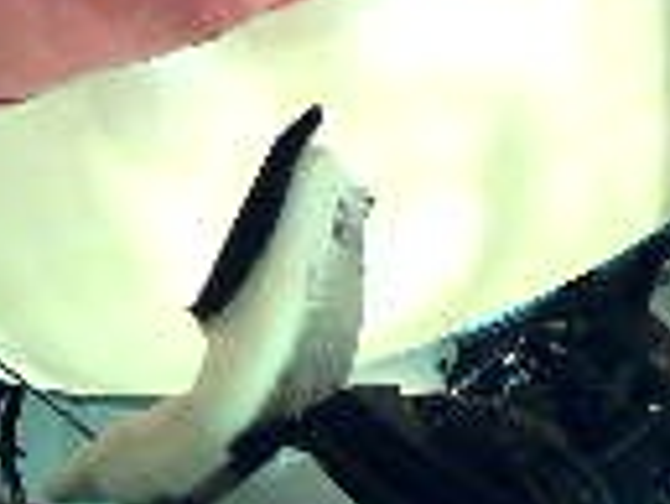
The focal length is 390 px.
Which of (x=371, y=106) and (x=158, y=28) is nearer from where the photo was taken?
(x=158, y=28)

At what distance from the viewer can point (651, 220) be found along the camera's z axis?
1.024 feet

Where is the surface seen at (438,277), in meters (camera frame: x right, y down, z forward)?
(0.071, 0.021, 0.292)

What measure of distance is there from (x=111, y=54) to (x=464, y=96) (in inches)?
6.51

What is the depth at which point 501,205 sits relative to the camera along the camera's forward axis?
0.253 metres

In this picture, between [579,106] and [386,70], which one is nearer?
[386,70]

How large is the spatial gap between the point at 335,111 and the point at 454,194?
0.094m

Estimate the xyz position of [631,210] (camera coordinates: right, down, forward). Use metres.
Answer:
(0.245, -0.009, 0.292)

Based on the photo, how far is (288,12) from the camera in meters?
0.154

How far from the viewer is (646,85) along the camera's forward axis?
0.671 feet

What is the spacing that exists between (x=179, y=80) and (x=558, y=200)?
0.251m

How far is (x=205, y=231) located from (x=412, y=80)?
0.144m

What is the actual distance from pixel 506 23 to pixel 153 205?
8.47 inches

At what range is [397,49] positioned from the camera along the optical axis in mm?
170

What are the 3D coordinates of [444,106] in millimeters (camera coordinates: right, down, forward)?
(56, -73, 195)

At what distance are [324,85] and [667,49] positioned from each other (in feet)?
0.782

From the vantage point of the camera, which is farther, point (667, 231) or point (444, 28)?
point (667, 231)

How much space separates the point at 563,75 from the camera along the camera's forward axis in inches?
7.48

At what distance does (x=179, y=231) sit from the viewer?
0.236m

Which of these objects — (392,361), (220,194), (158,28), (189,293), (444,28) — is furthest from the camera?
(392,361)

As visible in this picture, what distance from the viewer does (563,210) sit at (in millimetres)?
270

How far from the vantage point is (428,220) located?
25.1 cm

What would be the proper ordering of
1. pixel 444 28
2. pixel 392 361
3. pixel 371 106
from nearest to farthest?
pixel 444 28 → pixel 371 106 → pixel 392 361
